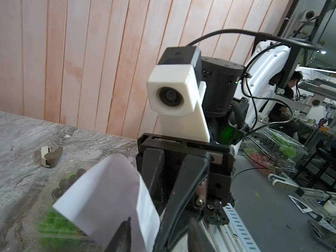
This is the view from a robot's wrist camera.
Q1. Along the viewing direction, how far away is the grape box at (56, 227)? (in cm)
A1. The camera is separated from the grape box at (56, 227) by 23.3 cm.

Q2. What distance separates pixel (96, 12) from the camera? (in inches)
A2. From where the picture was taken, pixel (96, 12) is about 21.8 in away.

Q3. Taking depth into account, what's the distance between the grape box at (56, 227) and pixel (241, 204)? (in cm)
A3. The estimated distance from pixel (241, 204) to the grape box at (56, 227) is 49.2 cm.

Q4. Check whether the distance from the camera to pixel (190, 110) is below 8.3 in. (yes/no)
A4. Yes.

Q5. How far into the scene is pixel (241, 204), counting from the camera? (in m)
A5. Pixel (241, 204) lies at roughly 0.524 m from the camera.

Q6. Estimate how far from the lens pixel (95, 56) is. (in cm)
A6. In camera coordinates, pixel (95, 56) has a depth of 59.7 cm.

